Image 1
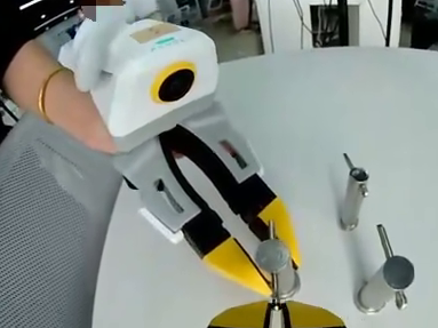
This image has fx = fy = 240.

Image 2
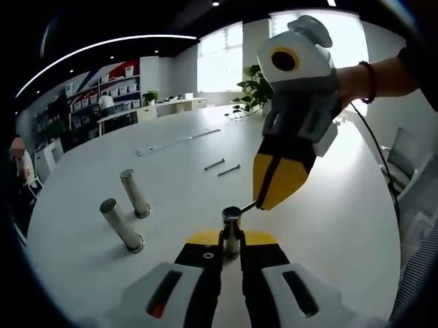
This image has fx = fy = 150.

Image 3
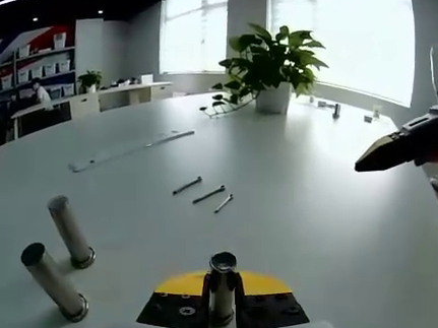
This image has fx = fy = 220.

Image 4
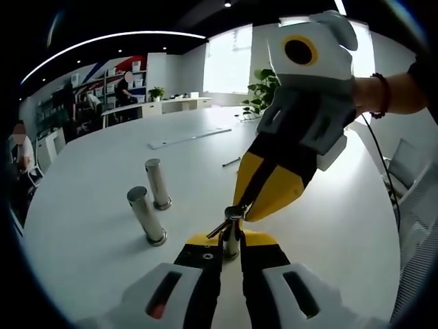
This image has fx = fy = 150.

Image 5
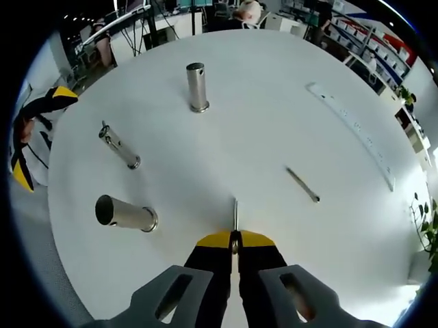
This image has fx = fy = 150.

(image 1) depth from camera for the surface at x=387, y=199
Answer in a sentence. The camera is 18 centimetres from the surface at x=387, y=199.
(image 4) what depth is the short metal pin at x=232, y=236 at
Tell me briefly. Roughly 11 centimetres.
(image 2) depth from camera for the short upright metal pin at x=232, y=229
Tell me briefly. Estimated at 10 centimetres.
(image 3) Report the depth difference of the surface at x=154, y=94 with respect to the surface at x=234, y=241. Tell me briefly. 288 centimetres behind.
